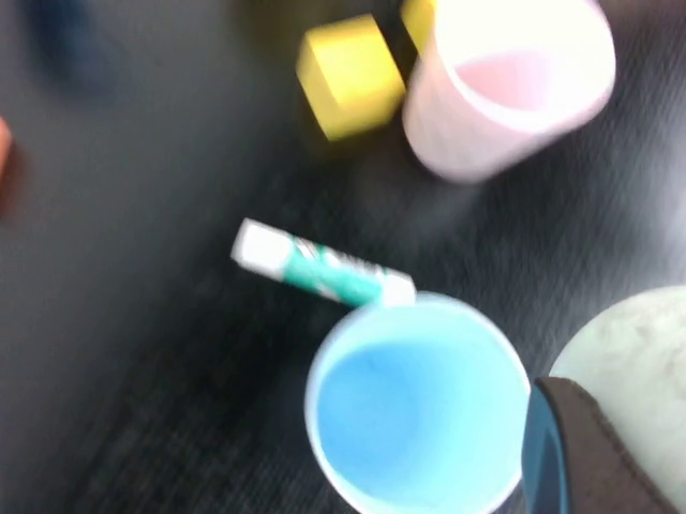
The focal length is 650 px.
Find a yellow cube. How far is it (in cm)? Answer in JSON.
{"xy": [348, 75], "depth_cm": 31.0}
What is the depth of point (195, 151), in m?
0.322
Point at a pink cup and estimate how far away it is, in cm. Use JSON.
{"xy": [510, 74], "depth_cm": 32.5}
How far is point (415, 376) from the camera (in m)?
0.285
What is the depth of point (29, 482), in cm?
27.1
